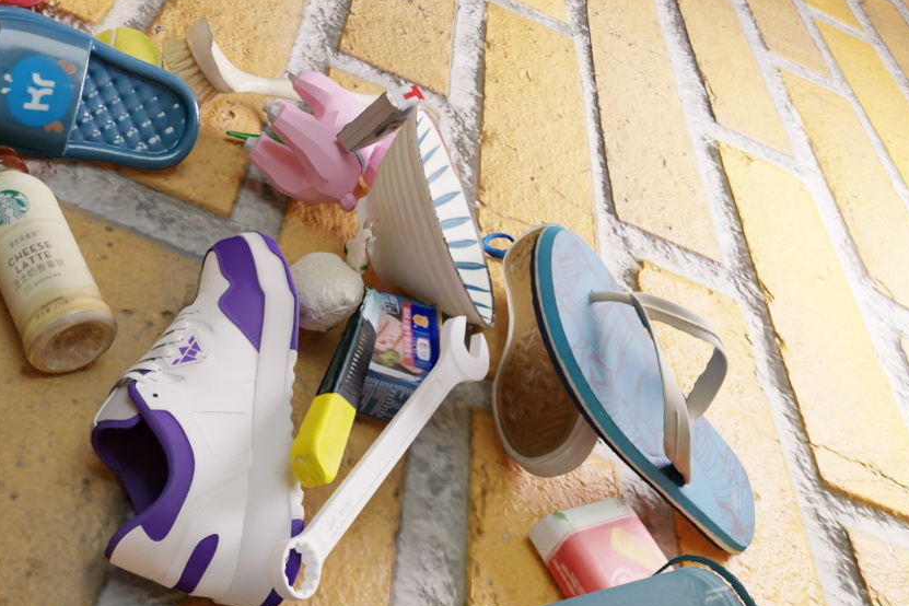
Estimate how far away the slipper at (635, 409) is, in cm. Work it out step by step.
Edges: (548, 226), (741, 552)
True span across the line of sight ≈ 25.7 cm
Apparent span = √((741 - 548)² + (552 - 226)²) = 379 px
Focal length ≈ 1000 px
Distance = focal length · true span / apparent span = 1000 · 25.7 / 379 = 67.8 cm
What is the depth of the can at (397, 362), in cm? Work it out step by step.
Edges: (390, 293), (387, 420)
True span across the line of sight ≈ 8.9 cm
Apparent span = √((390 - 387)² + (420 - 293)²) = 127 px
Distance = focal length · true span / apparent span = 1000 · 8.9 / 127 = 70.1 cm
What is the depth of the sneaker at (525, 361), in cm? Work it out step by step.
Edges: (513, 242), (563, 474)
True span across the line of sight ≈ 18.1 cm
Apparent span = √((563 - 513)² + (474 - 242)²) = 237 px
Distance = focal length · true span / apparent span = 1000 · 18.1 / 237 = 76.4 cm
